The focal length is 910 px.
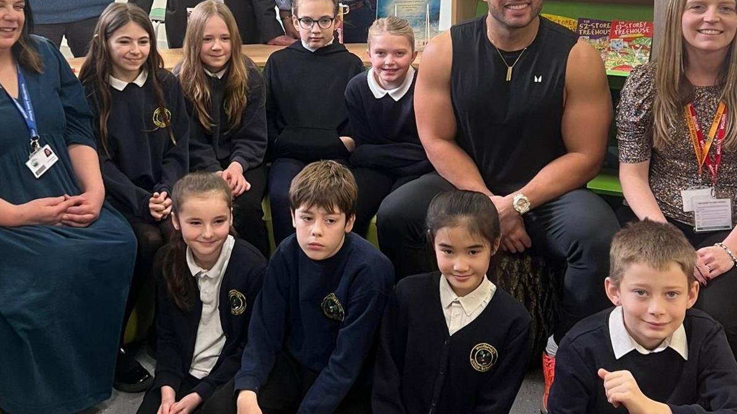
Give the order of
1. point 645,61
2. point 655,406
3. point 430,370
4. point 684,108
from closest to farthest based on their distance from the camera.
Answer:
1. point 655,406
2. point 430,370
3. point 684,108
4. point 645,61

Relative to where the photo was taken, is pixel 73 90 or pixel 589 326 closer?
pixel 589 326

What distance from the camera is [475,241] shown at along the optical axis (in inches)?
80.9

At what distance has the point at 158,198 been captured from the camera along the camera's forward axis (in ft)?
8.99

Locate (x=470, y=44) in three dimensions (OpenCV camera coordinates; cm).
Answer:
(31, -49, 271)

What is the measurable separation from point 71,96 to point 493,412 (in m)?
1.52

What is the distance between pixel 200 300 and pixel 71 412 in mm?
480

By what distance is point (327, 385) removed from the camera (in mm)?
2170

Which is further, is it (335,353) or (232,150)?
(232,150)

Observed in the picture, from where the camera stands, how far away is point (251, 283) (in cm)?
238

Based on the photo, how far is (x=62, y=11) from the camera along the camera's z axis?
3.78m

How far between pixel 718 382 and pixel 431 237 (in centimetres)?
69

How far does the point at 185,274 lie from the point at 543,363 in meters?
1.11

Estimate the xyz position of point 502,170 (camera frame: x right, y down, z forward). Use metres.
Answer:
(0.40, -0.11, 2.72)

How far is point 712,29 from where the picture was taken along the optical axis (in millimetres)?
2375

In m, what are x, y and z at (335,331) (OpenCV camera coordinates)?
(-0.08, 0.31, 2.26)

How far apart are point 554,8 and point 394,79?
2.63 ft

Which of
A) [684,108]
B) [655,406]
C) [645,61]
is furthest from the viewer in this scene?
[645,61]

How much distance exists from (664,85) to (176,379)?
4.98ft

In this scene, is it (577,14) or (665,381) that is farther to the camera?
(577,14)

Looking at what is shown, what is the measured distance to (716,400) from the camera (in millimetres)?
1826

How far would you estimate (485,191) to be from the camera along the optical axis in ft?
8.74

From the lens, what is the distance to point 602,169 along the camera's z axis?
10.4ft
